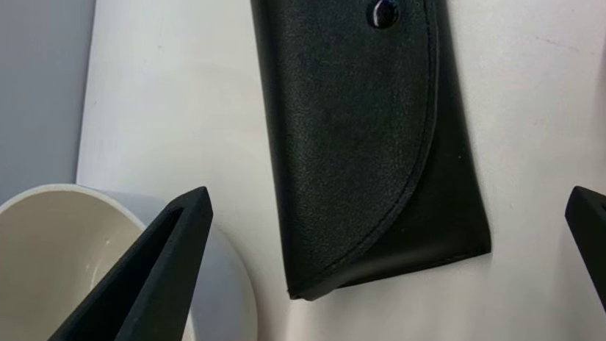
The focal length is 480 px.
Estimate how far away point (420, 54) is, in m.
0.150
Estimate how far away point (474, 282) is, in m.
0.177
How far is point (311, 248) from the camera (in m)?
0.154
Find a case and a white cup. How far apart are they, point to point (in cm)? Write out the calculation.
Case: pixel (360, 120), depth ≈ 15.2 cm
White cup: pixel (30, 282), depth ≈ 21.7 cm
Offset in the image plane ≈ 16.4 cm
Depth offset = 21.7 - 15.2 = 6.5 cm
Total distance = √(offset in the image plane² + depth offset²) = √(16.4² + 6.5²) = 17.6 cm
